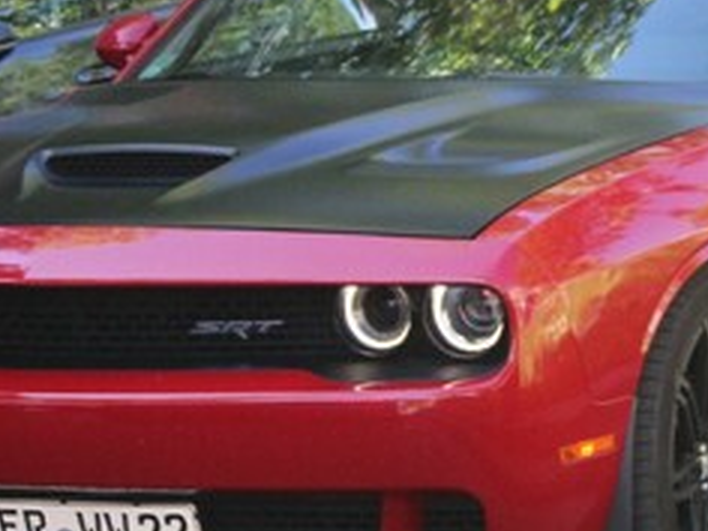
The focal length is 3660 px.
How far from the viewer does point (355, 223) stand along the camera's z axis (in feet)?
20.7

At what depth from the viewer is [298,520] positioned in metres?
6.37

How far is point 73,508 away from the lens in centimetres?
643

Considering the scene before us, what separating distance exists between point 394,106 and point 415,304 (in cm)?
98

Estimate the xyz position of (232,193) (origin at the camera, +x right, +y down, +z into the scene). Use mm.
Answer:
(-217, -129, 6549)

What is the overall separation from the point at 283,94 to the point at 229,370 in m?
1.23

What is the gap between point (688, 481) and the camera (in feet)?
21.9

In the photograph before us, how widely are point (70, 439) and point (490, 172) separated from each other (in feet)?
2.93

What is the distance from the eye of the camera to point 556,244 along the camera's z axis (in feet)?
20.6

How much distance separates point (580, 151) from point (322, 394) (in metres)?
0.79

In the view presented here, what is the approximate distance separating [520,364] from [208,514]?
628 mm

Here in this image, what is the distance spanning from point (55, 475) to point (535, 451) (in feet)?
2.77

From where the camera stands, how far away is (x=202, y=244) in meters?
6.35

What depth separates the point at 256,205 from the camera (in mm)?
6465

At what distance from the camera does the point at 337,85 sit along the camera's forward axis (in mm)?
7460

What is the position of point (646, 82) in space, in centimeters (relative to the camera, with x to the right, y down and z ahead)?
(58, -37, 729)

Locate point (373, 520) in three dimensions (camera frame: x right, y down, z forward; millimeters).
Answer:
(34, 442, 6347)

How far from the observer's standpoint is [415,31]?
7661 millimetres

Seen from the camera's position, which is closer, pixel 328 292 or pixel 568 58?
pixel 328 292

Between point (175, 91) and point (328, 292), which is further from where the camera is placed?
point (175, 91)
